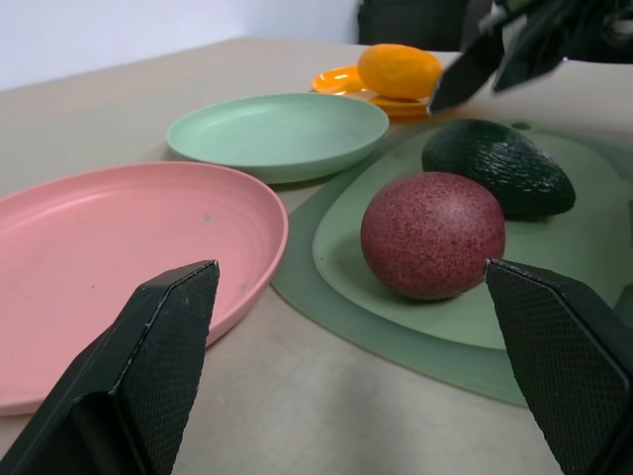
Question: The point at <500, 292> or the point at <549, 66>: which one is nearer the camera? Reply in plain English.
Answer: The point at <500, 292> is in front.

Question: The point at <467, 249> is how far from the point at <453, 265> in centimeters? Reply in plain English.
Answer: It comes to 0.9 cm.

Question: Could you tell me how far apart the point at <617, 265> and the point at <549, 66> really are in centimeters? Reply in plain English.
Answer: Straight line: 10.9 cm.

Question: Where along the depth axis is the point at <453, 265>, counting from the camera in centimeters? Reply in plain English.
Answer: The point at <453, 265> sits about 15.7 cm away.

